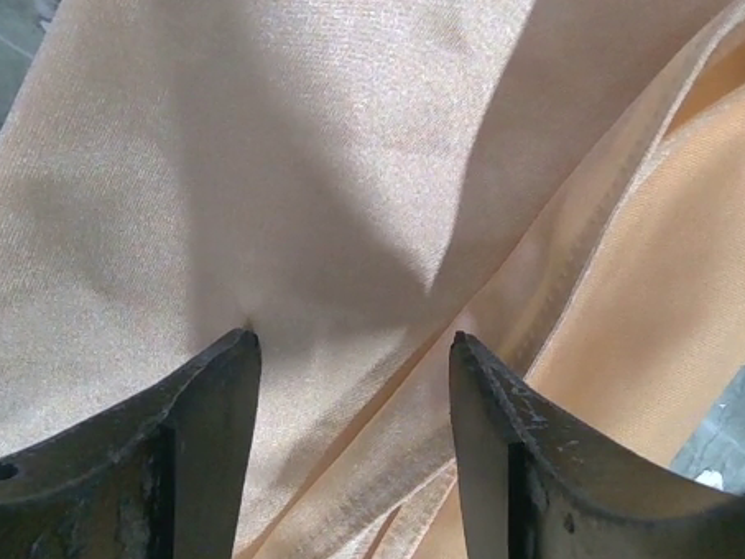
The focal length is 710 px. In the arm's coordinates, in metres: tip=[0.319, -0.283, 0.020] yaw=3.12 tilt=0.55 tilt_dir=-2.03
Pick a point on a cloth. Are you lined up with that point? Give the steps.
Cloth: at (436, 99)
Where the gripper would land: (345, 331)
Error right in the picture: about 0.019 m
Error up in the picture: about 0.049 m
Picture right, in the arm's axes = (cos(yaw), sin(yaw)) = (cos(3.12), sin(3.12)) = (-1.000, 0.022)
Picture up, in the arm's axes = (-sin(yaw), cos(yaw)) = (-0.022, -1.000)
Move = error right * picture right + error up * picture up = 0.019 * (-1.000, 0.022) + 0.049 * (-0.022, -1.000) = (-0.020, -0.049) m
Goal = tip + move = (0.319, -0.283) + (-0.020, -0.049) = (0.299, -0.332) m
Distance to move = sqrt((-0.020)^2 + (-0.049)^2) = 0.053 m
Lined up (within 0.02 m)? 0.053 >= 0.02, so no
